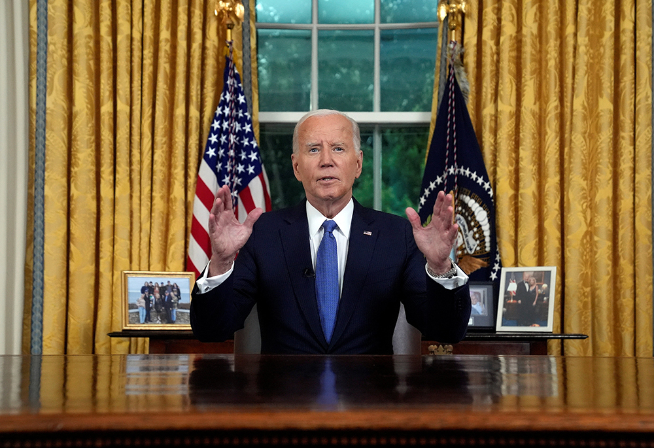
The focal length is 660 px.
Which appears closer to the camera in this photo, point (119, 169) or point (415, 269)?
point (415, 269)

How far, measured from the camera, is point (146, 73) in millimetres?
3752

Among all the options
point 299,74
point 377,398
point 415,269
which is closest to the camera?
point 377,398

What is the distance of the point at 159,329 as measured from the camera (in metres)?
3.24

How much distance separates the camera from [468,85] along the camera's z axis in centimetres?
370

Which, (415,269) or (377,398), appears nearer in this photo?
(377,398)

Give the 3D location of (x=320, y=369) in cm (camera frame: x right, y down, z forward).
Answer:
(-1, 28, 126)

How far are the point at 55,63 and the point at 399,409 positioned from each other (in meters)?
3.50

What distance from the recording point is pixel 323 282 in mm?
2127

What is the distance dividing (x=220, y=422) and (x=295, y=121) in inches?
137

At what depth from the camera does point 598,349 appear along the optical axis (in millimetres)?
3564

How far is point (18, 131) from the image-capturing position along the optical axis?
12.1 feet

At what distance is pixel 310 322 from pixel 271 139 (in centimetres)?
232

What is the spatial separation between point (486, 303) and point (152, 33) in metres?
2.36

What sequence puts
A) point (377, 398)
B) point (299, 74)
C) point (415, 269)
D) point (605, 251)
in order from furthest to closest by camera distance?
1. point (299, 74)
2. point (605, 251)
3. point (415, 269)
4. point (377, 398)

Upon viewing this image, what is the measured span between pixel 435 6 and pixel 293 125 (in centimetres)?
117

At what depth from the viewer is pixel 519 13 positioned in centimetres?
375

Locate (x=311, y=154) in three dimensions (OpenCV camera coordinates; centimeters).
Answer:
(-5, -24, 231)

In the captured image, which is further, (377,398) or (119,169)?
(119,169)

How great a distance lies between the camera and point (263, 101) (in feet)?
13.8

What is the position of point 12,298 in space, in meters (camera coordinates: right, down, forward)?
(-1.74, 0.41, 3.66)

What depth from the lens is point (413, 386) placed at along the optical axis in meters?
1.04

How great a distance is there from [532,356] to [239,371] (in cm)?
77
